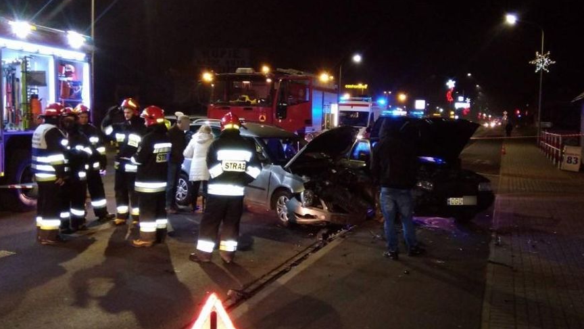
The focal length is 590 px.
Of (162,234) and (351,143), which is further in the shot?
(351,143)

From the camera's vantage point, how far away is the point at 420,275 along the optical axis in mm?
6520

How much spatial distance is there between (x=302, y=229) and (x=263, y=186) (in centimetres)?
100

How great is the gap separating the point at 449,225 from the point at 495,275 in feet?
10.5

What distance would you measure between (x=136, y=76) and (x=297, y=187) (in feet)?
107

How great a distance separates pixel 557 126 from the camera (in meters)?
53.0

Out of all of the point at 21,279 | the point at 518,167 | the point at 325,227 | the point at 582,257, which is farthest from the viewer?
the point at 518,167

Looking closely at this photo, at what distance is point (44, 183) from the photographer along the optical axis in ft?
25.2

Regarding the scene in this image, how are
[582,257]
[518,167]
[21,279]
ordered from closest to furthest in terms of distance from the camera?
[21,279], [582,257], [518,167]

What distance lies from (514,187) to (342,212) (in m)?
7.76

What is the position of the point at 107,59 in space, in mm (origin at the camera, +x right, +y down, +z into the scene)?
(-11670, -6625, 37324)

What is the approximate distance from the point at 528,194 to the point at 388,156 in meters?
7.64

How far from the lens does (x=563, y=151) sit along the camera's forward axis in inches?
770

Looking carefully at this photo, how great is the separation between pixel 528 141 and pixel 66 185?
132 ft

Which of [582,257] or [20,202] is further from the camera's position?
[20,202]

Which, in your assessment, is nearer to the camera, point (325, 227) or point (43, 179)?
point (43, 179)

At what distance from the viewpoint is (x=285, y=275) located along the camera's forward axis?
645 centimetres

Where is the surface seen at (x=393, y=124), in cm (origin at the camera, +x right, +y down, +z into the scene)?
(126, -49, 727)

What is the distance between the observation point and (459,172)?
9634 millimetres

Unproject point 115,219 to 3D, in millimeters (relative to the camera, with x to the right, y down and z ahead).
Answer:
(-2729, 849, 9159)

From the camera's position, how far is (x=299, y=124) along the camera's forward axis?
19.0 meters

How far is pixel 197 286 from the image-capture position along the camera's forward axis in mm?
6130

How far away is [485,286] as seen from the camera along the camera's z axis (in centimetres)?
612
